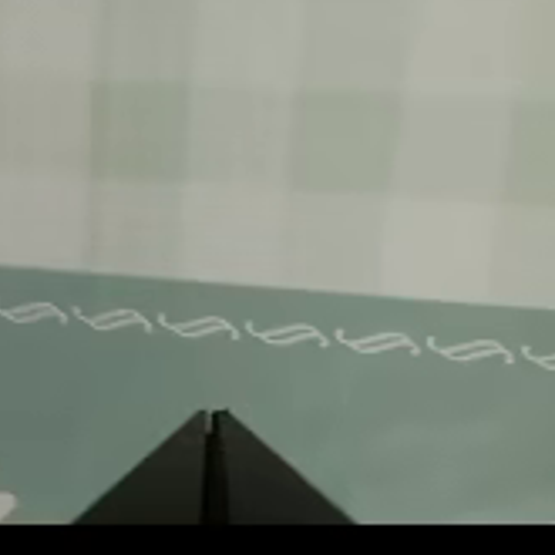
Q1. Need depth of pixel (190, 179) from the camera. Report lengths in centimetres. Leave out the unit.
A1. 30.8

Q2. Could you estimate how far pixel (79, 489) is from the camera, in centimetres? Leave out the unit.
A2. 33.1

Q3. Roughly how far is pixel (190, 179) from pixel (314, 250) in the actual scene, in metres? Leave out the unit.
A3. 0.057

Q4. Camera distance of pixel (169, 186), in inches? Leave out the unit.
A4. 12.1

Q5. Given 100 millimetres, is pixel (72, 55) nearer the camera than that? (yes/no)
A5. No

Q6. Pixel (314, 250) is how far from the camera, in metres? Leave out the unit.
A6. 0.312

